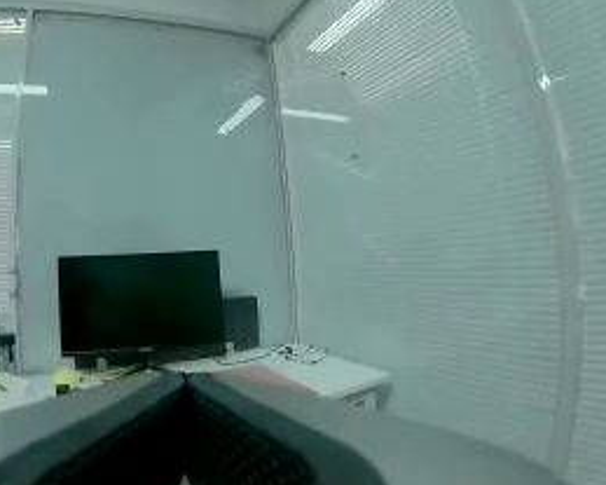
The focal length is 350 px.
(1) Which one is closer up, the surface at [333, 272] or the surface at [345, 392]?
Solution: the surface at [345, 392]
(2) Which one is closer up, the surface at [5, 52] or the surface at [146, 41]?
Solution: the surface at [5, 52]
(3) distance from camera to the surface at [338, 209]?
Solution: 1.52 meters
